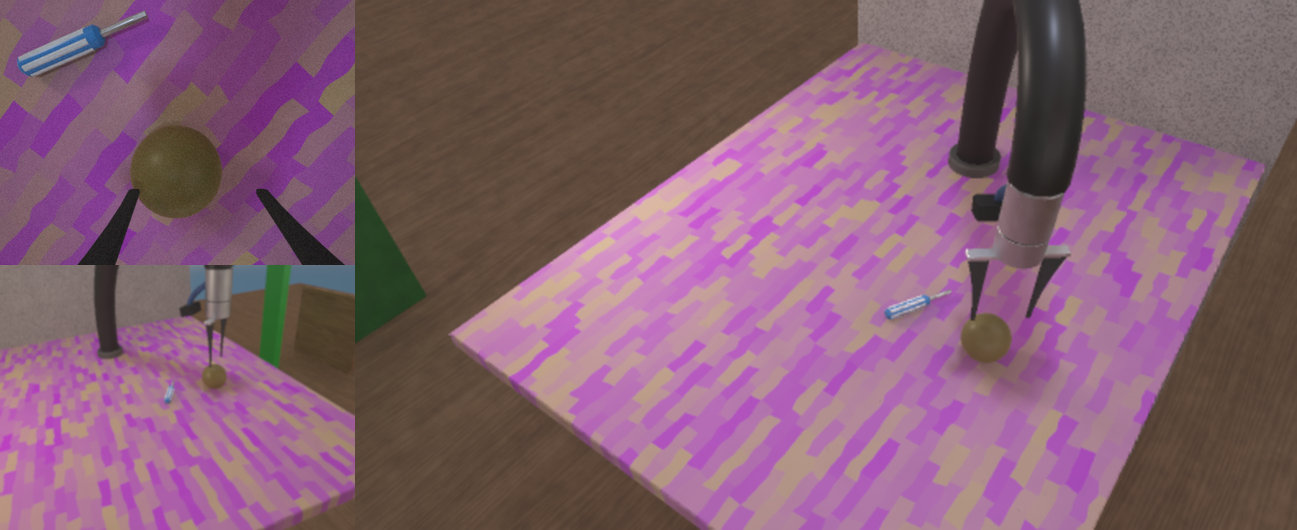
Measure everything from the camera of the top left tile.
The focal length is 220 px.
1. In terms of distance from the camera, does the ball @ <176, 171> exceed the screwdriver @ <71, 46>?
No
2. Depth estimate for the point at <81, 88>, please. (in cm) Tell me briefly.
About 18.5 centimetres from the camera.
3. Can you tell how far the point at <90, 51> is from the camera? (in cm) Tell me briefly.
It's 16.8 centimetres away.
